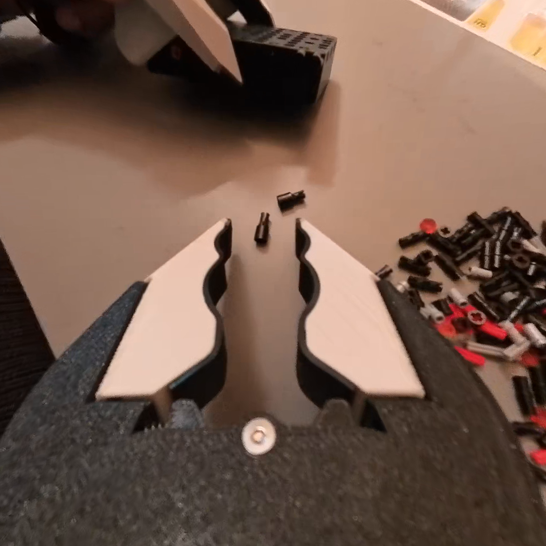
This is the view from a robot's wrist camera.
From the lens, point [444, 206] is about 6.6 in away.
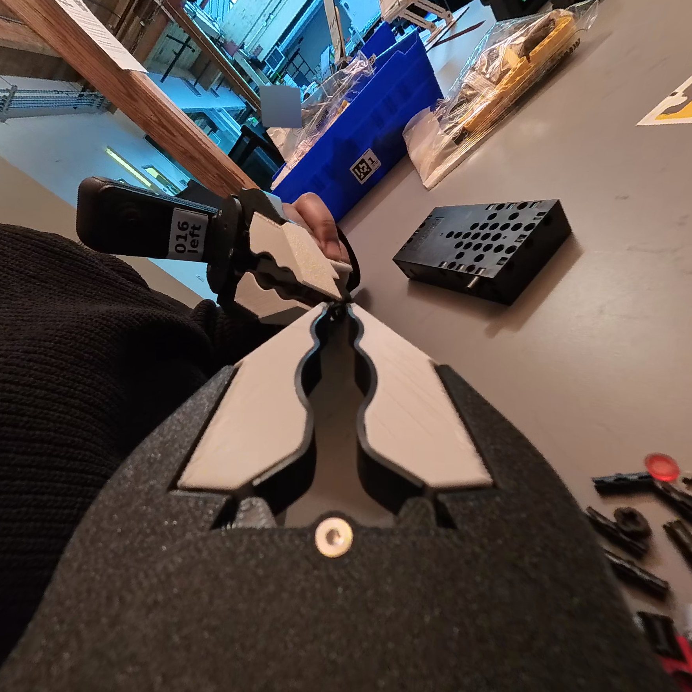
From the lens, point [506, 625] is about 1.7 in away.
